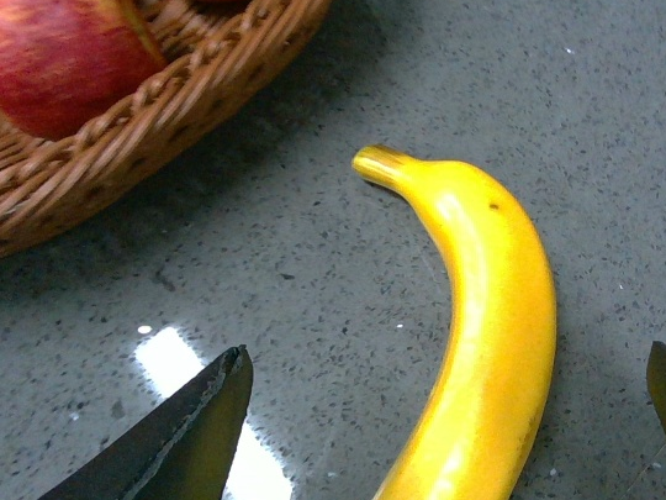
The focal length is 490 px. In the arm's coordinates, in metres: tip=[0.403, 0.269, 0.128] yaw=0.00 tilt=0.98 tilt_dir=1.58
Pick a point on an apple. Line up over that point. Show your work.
Apple: pixel (78, 43)
Spot straight below the gripper: (417, 407)
Offset right in the image ~ -0.120 m
Offset up in the image ~ 0.112 m
Image right, in the arm's axes = (cos(yaw), sin(yaw)) = (cos(0.00), sin(0.00)) = (1.000, 0.000)
Image up, in the arm's axes = (-sin(yaw), cos(yaw)) = (0.000, 1.000)
Move = offset right * image right + offset up * image up = -0.120 * (1.000, 0.000) + 0.112 * (0.000, 1.000) = (-0.120, 0.112) m
New position = tip + move = (0.403, 0.269) + (-0.120, 0.112) = (0.283, 0.381) m
Distance to move = sqrt((-0.120)**2 + 0.112**2) = 0.164 m
Lined up before moving (within 0.02 m)? 0.164 >= 0.02, so no
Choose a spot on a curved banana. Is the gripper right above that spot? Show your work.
Curved banana: pixel (448, 487)
Spot straight below the gripper: (417, 407)
Offset right in the image ~ 0.008 m
Offset up in the image ~ -0.024 m
Image right, in the arm's axes = (cos(yaw), sin(yaw)) = (cos(0.00), sin(0.00)) = (1.000, 0.000)
Image up, in the arm's axes = (-sin(yaw), cos(yaw)) = (0.000, 1.000)
Move = offset right * image right + offset up * image up = 0.008 * (1.000, 0.000) + (-0.024) * (0.000, 1.000) = (0.008, -0.024) m
New position = tip + move = (0.403, 0.269) + (0.008, -0.024) = (0.411, 0.245) m
Distance to move = sqrt(0.008**2 + (-0.024)**2) = 0.025 m
Lined up (within 0.02 m)? 0.025 >= 0.02, so no
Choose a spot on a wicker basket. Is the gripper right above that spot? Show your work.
Wicker basket: pixel (226, 52)
Spot straight below the gripper: (417, 407)
Offset right in the image ~ -0.070 m
Offset up in the image ~ 0.113 m
Image right, in the arm's axes = (cos(yaw), sin(yaw)) = (cos(0.00), sin(0.00)) = (1.000, 0.000)
Image up, in the arm's axes = (-sin(yaw), cos(yaw)) = (0.000, 1.000)
Move = offset right * image right + offset up * image up = -0.070 * (1.000, 0.000) + 0.113 * (0.000, 1.000) = (-0.070, 0.113) m
New position = tip + move = (0.403, 0.269) + (-0.070, 0.113) = (0.333, 0.382) m
Distance to move = sqrt((-0.070)**2 + 0.113**2) = 0.133 m
Lined up (within 0.02 m)? 0.133 >= 0.02, so no
